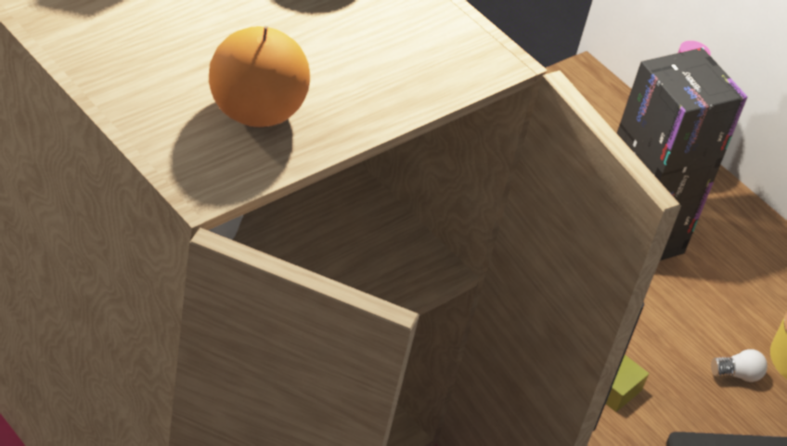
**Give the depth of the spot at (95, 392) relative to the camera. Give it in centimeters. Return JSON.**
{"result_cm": 118}

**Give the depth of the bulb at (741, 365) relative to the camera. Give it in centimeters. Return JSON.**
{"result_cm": 149}

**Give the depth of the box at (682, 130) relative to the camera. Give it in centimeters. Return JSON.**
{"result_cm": 146}

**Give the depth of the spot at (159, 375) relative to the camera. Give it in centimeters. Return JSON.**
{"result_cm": 108}

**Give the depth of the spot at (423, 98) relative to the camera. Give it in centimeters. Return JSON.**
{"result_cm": 108}

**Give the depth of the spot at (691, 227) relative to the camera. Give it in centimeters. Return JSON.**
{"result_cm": 158}

